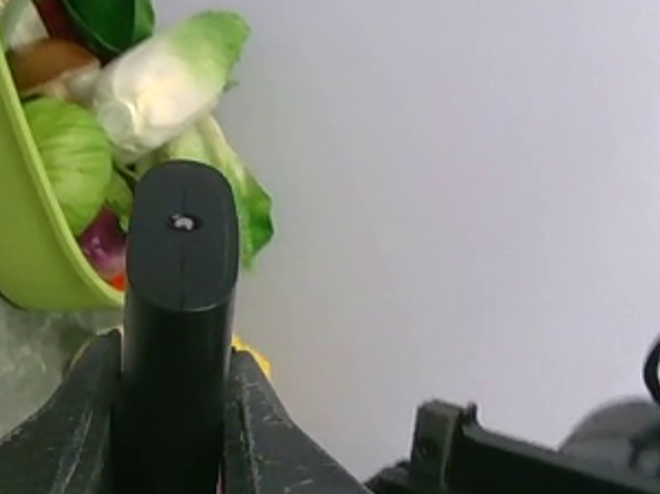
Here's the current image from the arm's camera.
The remote control located at 179,256 has a depth from the camera of 10 centimetres.
The spot at pixel 431,18 has a depth from the camera of 87 centimetres.
The spot at pixel 241,444 has a depth from the camera of 10 centimetres.
The spot at pixel 254,148 has a depth from the camera of 89 centimetres.
The spot at pixel 120,25 has a depth from the camera of 65 centimetres.
The spot at pixel 60,305 has a depth from the camera of 57 centimetres.
Taking depth into account, the spot at pixel 120,25 and the spot at pixel 367,117 are 30 centimetres apart.
